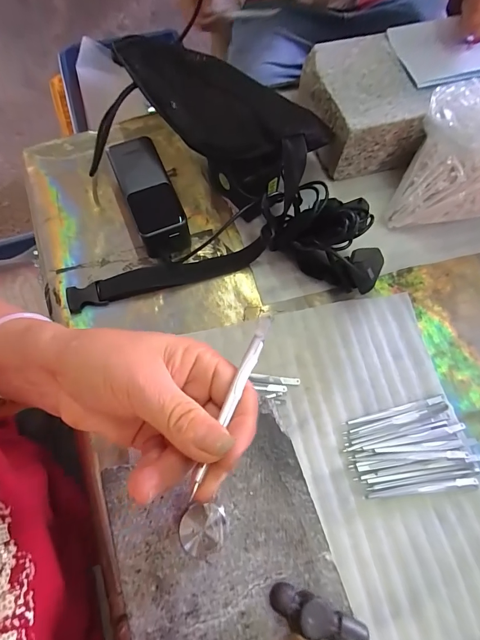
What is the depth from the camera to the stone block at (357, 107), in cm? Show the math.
Opposite edges: (365, 36), (365, 175)
Actual size across the line of sight: about 17.2 cm
Size in the image = 175 - 36 = 139 px
Focal length: about 340 px
Depth = focal length * actual size / size in the image = 340 * 17.2 / 139 = 42.1 cm
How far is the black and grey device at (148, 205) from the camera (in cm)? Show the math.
Opposite edges: (126, 141), (175, 254)
Actual size across the line of sight: about 14.2 cm
Size in the image = sqrt((175 - 126)^2 + (254 - 141)^2) = 123 px
Depth = focal length * actual size / size in the image = 340 * 14.2 / 123 = 39.3 cm
